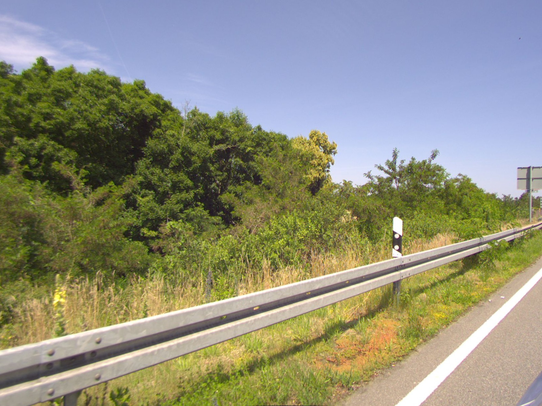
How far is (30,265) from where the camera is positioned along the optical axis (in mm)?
8201

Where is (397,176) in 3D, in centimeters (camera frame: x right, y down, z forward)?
(944, -193, 2450)

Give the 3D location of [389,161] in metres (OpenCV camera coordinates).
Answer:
(8.87, -2.96, 24.73)

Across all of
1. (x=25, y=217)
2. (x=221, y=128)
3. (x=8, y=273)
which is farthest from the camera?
(x=221, y=128)

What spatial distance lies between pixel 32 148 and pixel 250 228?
19.4 metres

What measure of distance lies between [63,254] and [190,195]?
1648 cm

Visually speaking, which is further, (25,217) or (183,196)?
(183,196)

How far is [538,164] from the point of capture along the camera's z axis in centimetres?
2470

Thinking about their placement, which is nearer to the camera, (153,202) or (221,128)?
(153,202)

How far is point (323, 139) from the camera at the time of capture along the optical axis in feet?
110

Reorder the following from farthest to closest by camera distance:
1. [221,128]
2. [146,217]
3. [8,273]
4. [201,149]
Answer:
[221,128] > [201,149] > [146,217] > [8,273]

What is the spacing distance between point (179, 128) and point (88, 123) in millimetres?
8132

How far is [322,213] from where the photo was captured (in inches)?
380

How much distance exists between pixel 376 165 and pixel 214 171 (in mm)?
12531

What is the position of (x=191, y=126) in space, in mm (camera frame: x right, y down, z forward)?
(-6072, -5729, 26287)

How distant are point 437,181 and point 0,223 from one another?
21.4 meters

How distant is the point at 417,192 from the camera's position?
25.6 meters

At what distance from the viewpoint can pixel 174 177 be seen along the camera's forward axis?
24.2 m

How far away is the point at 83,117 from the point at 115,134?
15.9 ft

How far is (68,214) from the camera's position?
780 centimetres

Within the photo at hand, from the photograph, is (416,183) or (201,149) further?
(201,149)

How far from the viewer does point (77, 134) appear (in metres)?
21.2

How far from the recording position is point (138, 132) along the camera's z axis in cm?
2954
